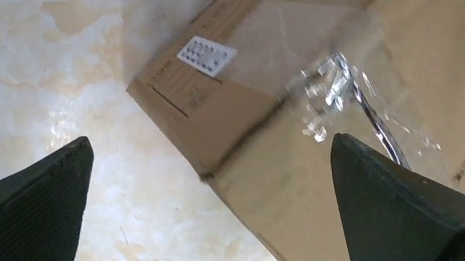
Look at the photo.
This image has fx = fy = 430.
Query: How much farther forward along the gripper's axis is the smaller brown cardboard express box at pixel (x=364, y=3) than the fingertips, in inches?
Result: 2.6 inches.
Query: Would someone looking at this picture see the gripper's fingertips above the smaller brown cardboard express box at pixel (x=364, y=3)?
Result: No.
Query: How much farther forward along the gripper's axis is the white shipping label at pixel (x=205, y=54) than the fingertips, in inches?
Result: 3.7 inches.
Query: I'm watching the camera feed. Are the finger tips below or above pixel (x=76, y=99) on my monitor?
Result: Below.
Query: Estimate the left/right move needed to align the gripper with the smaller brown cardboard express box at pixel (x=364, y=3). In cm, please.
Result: Right: 6.4 centimeters.
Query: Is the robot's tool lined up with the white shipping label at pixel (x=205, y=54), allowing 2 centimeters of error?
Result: No.
